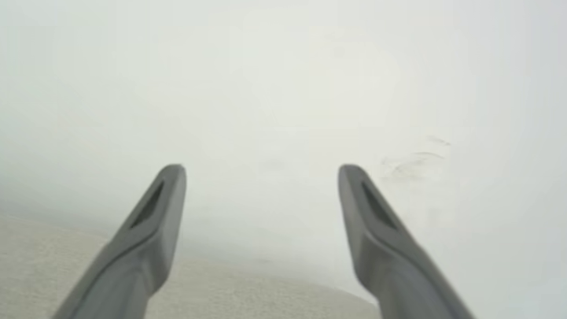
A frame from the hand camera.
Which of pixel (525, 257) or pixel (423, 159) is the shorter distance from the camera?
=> pixel (423, 159)
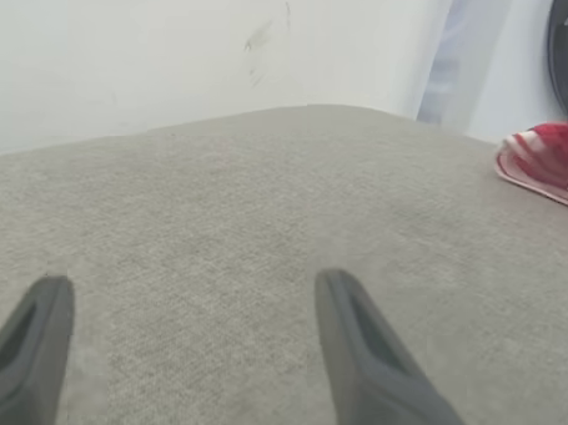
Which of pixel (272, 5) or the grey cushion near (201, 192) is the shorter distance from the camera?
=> the grey cushion near (201, 192)
